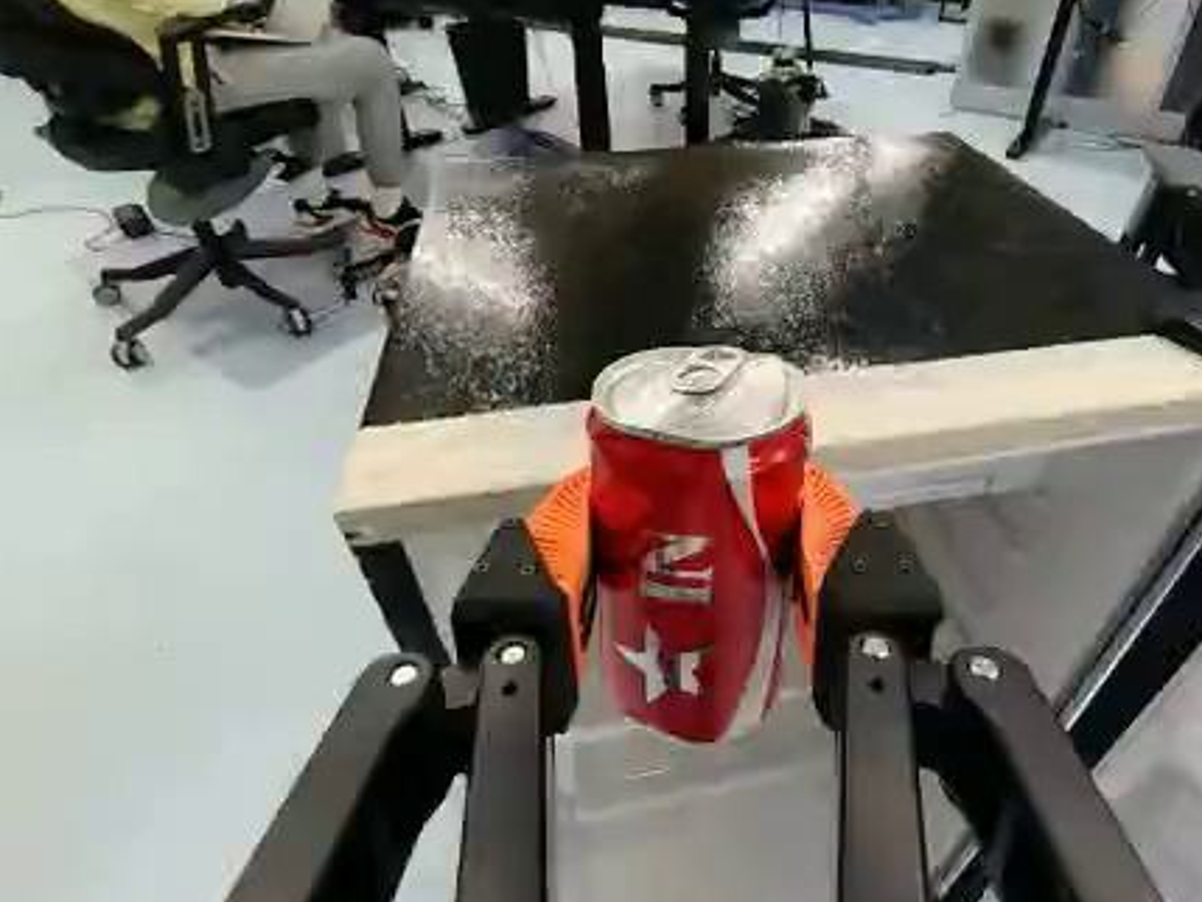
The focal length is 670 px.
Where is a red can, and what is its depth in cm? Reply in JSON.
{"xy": [699, 432], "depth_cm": 15.2}
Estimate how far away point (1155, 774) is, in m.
0.367
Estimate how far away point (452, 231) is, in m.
0.449
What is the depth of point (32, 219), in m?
2.391
